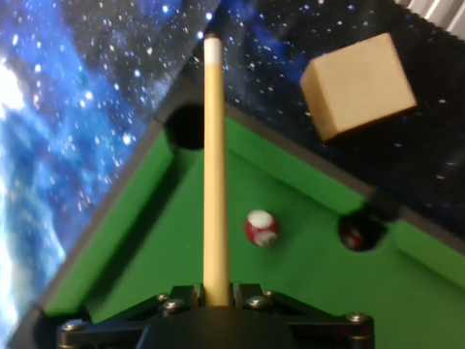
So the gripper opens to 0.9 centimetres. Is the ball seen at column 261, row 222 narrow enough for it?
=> no
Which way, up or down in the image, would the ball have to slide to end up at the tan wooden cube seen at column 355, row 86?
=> up
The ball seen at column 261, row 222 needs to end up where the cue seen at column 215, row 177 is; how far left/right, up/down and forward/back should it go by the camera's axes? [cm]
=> 2.9 centimetres left, 3.2 centimetres up, 11.1 centimetres back
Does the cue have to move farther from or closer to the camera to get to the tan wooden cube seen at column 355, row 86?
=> farther
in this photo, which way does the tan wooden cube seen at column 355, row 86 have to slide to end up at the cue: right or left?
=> left
